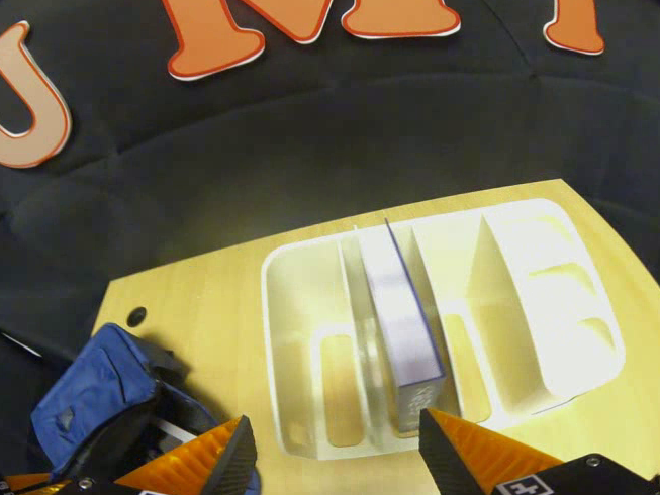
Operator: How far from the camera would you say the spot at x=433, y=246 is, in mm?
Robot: 362 millimeters
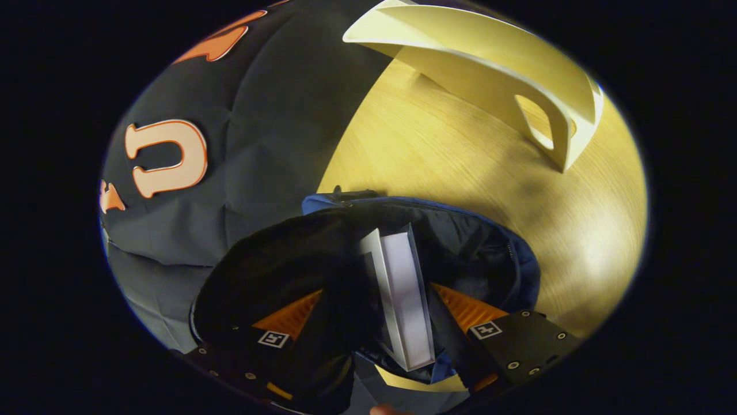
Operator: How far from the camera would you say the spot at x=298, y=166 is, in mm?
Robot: 512 millimeters
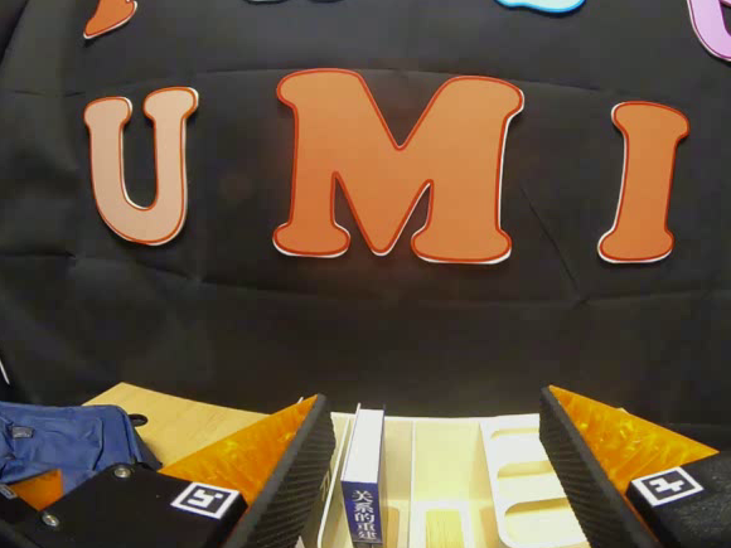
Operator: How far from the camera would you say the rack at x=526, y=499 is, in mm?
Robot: 338 millimeters
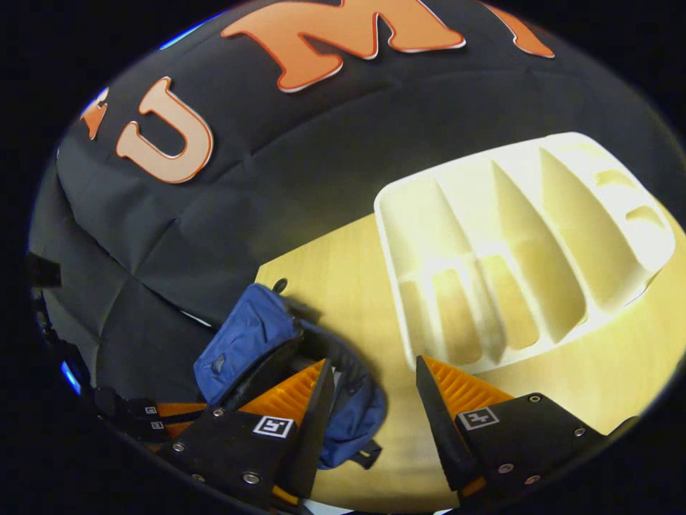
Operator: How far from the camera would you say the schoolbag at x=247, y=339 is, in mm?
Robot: 331 millimeters
